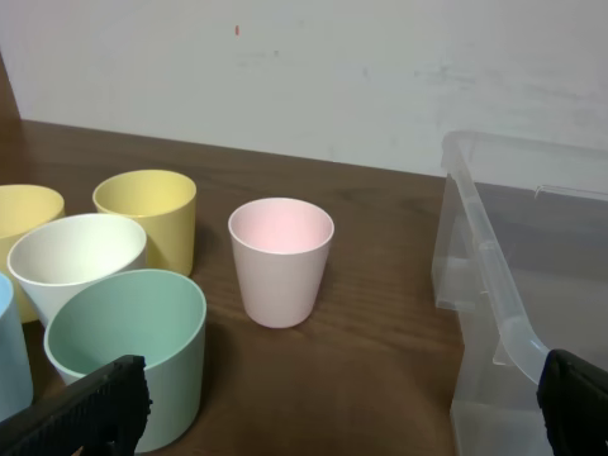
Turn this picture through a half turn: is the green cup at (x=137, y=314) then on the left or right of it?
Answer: right
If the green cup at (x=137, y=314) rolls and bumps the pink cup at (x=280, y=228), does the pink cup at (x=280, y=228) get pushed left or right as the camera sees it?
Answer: right
